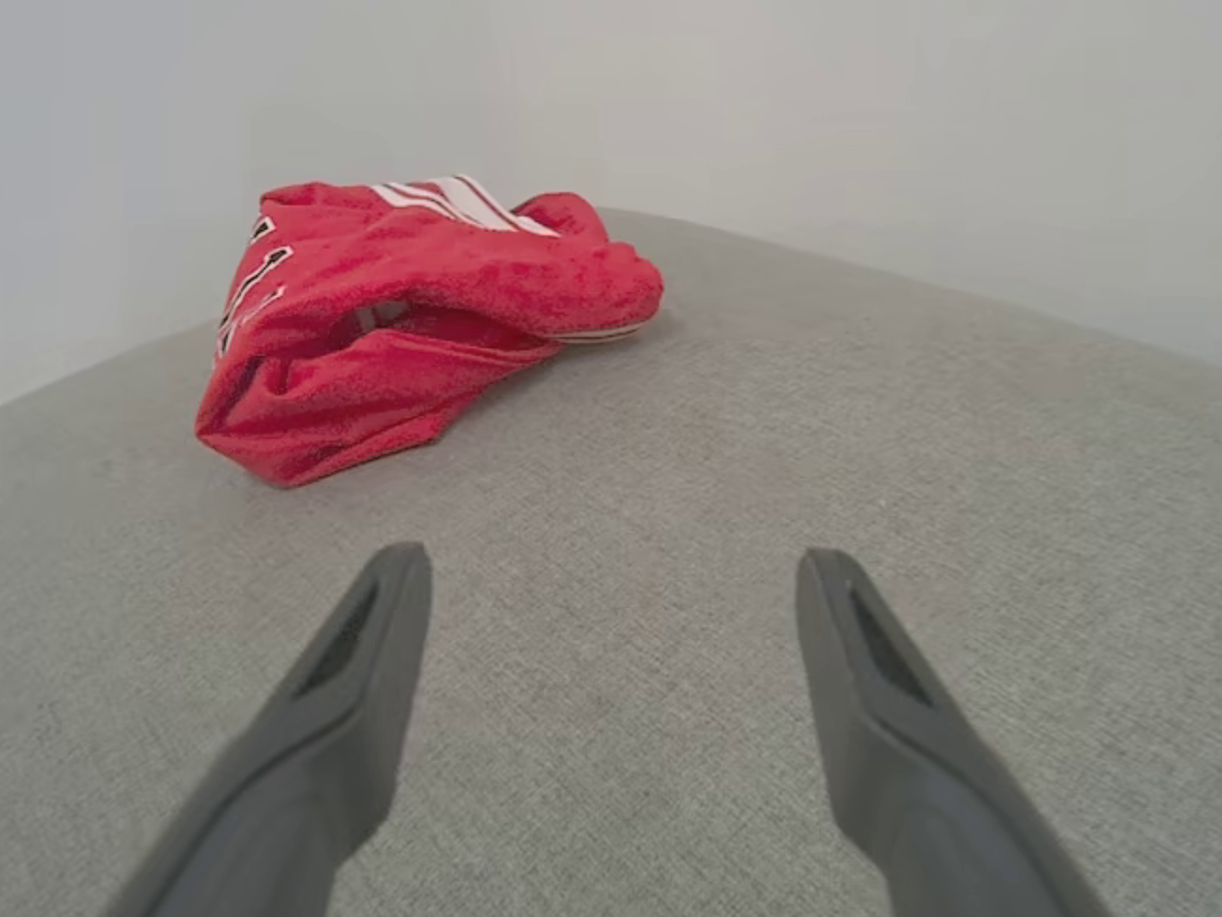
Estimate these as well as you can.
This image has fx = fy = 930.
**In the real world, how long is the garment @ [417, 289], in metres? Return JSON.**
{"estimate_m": 0.169}

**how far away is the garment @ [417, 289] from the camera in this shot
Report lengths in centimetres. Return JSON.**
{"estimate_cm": 35.9}

